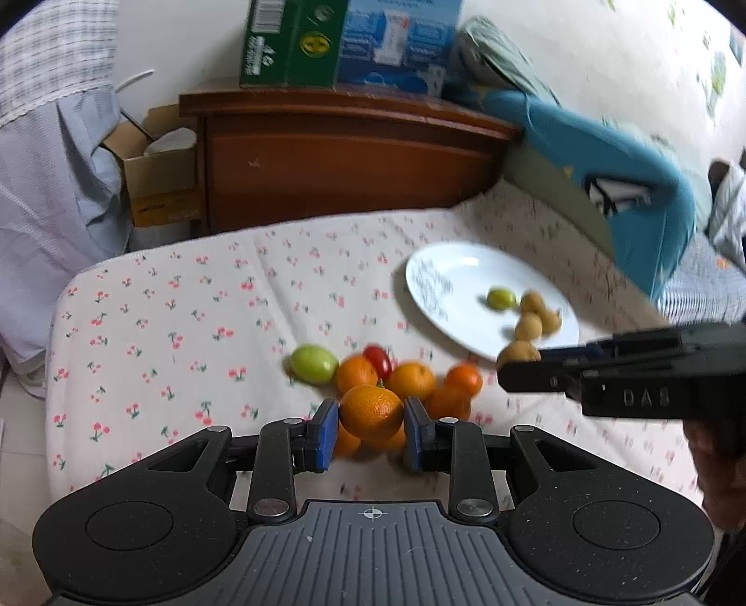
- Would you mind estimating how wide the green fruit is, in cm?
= 3.6
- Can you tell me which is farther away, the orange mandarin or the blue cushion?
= blue cushion
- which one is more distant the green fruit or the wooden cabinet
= wooden cabinet
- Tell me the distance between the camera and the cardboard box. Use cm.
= 45.1
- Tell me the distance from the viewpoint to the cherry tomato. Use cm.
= 26.3
